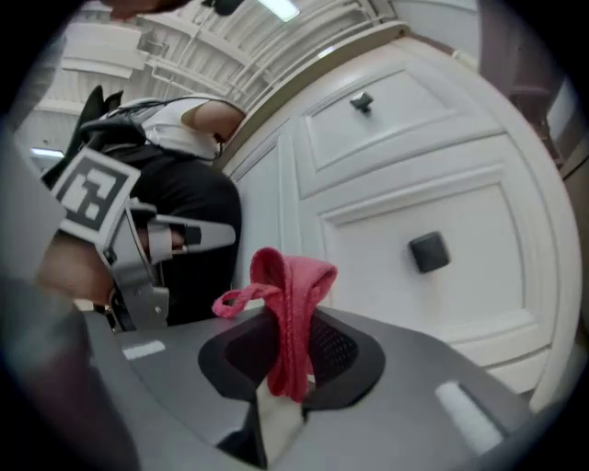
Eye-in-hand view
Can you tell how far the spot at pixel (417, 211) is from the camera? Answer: 10.7cm
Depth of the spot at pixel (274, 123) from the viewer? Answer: 30.1cm
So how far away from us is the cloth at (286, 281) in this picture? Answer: 9.2cm
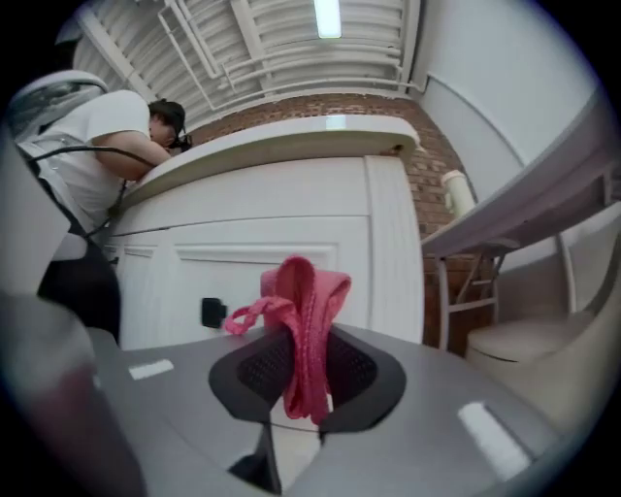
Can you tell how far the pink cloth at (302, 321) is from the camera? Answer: 9.0cm
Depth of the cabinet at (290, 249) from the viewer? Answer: 14.4cm
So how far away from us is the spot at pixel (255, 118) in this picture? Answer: 112.2cm
